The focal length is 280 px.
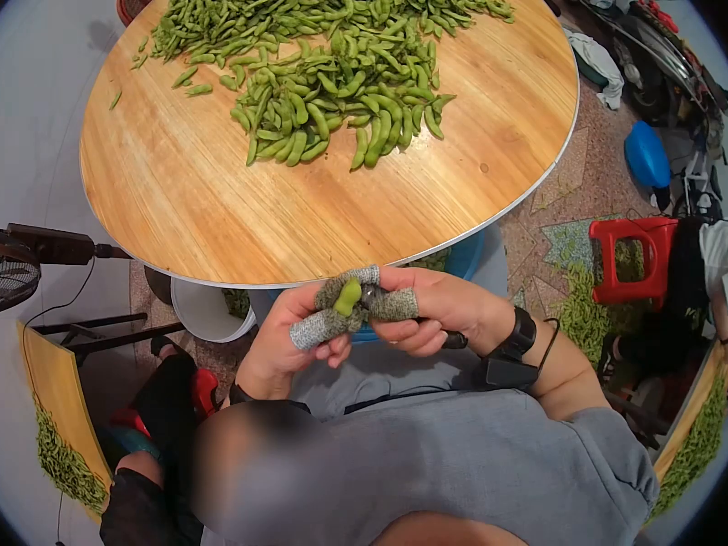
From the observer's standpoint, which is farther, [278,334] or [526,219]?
[526,219]

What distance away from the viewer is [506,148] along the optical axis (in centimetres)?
30.3

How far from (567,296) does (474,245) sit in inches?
38.42

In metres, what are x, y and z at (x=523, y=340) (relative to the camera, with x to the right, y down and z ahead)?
(0.162, 0.070, 0.245)

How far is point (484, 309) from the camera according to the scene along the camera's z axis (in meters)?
0.231

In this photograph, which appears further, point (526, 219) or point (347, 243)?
point (526, 219)

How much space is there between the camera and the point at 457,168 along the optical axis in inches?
12.04

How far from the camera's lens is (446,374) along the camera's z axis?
307 mm

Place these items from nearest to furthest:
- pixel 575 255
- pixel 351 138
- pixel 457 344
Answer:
pixel 457 344
pixel 351 138
pixel 575 255

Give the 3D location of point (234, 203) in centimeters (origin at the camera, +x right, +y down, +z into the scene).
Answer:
(-16.1, -8.5, 31.4)

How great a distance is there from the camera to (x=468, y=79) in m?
0.304

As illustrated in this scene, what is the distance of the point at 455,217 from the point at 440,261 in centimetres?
23.5

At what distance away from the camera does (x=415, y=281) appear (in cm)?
23.5

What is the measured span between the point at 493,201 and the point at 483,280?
217 millimetres

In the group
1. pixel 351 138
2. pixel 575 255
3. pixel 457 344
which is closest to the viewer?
pixel 457 344

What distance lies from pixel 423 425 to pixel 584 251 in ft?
4.407

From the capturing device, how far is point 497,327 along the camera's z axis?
0.241 m

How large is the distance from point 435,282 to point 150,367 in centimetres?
167.9

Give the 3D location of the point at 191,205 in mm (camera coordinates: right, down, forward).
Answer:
(-232, -90, 317)

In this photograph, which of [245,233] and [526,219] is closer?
[245,233]

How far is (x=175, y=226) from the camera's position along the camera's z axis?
317 mm

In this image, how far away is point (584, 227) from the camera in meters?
1.037

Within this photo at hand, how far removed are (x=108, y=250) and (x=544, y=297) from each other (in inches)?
67.25
